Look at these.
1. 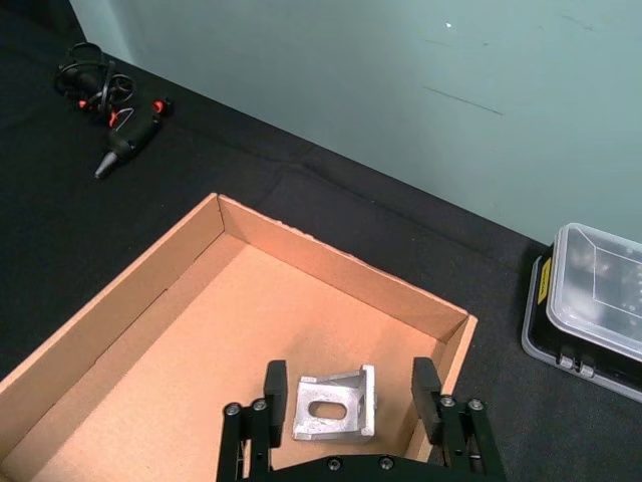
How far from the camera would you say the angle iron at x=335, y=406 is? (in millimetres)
236

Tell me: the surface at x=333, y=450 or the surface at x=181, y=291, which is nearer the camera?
surface at x=333, y=450

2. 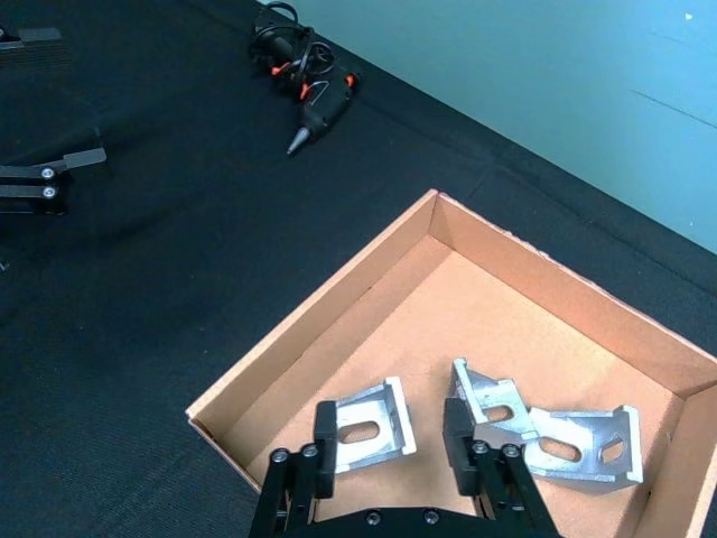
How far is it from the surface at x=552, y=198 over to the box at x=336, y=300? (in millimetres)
204

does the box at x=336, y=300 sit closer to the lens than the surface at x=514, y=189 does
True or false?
true

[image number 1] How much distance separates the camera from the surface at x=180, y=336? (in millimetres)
259

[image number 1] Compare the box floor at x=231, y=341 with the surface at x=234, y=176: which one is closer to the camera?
box floor at x=231, y=341

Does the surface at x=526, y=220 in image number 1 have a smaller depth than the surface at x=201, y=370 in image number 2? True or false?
false

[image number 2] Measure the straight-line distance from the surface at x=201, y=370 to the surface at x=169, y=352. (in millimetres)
23

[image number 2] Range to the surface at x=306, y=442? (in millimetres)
231

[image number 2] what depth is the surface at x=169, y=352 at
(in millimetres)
257

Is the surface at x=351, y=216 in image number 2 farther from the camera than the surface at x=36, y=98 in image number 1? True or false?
false

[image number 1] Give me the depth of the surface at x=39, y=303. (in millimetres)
270

